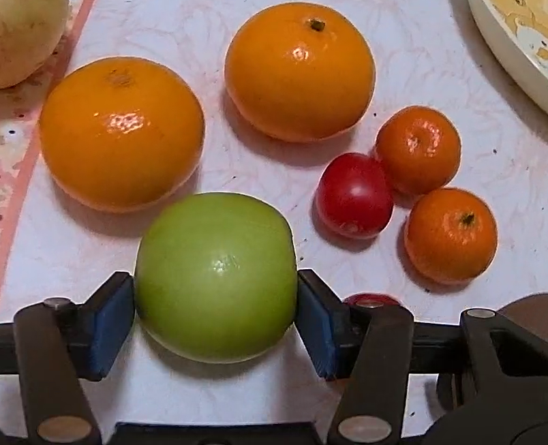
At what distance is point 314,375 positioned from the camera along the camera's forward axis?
0.18m

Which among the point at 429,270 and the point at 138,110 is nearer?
the point at 138,110

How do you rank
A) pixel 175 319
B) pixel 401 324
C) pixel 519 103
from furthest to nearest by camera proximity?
pixel 519 103
pixel 175 319
pixel 401 324

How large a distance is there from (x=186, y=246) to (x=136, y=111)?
51 mm

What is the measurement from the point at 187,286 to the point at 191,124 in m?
0.06

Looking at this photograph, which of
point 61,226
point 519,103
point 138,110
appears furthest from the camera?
point 519,103

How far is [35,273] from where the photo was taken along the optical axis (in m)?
0.17

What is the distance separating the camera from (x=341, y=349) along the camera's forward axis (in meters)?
0.11

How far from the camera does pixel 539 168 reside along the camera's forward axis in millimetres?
250

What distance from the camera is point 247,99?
0.19m

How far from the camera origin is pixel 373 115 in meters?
0.24

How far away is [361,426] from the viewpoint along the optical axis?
68 mm

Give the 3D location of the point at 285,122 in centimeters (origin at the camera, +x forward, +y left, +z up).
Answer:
(19.2, -0.5, 3.8)

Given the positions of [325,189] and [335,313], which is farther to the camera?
[325,189]

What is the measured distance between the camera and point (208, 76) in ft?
0.73

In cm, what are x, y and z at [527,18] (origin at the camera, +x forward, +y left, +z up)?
(30.5, -18.3, 13.7)

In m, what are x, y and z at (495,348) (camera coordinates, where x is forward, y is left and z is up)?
(0.099, -0.047, -0.027)

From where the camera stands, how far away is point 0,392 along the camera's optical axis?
0.15 meters

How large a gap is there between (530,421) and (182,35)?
0.719ft

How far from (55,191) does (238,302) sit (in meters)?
0.09

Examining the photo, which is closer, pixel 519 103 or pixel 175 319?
pixel 175 319

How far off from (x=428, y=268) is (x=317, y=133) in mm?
68

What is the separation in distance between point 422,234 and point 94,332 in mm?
128
